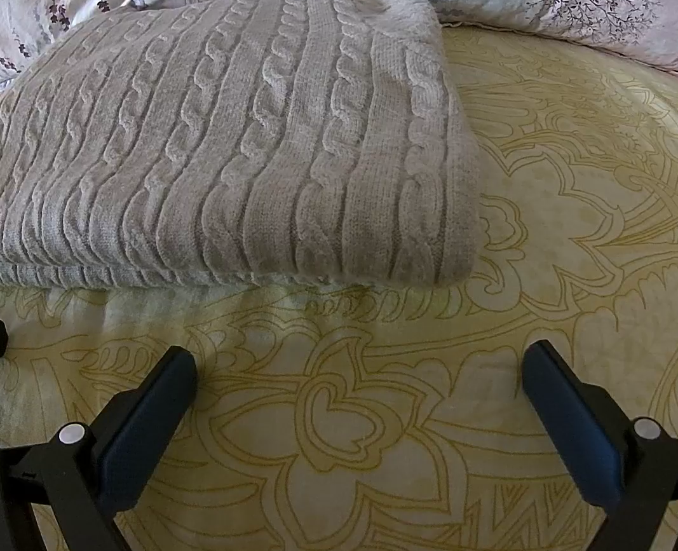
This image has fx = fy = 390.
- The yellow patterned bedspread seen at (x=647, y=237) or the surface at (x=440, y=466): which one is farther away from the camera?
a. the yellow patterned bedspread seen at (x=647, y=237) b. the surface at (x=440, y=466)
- a. the yellow patterned bedspread seen at (x=647, y=237)
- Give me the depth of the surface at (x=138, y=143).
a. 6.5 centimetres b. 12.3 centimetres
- b. 12.3 centimetres
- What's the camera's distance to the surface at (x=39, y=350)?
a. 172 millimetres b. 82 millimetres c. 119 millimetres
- c. 119 millimetres
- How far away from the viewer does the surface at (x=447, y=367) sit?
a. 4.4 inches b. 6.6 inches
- a. 4.4 inches
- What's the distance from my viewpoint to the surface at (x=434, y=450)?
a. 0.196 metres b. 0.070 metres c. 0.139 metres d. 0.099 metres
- d. 0.099 metres
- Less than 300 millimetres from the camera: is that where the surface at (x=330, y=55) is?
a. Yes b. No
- a. Yes
